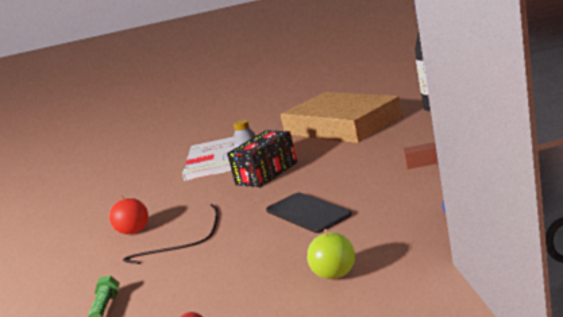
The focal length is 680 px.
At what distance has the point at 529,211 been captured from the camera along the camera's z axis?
0.597 metres

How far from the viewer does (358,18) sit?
9.201ft

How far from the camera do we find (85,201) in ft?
4.779

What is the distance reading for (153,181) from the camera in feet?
4.860

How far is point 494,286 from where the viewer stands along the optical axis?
74.7 centimetres

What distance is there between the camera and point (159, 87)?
7.784 feet

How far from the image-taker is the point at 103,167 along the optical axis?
5.415 feet

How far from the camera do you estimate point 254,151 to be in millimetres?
1295

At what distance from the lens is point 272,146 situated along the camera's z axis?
4.353 ft
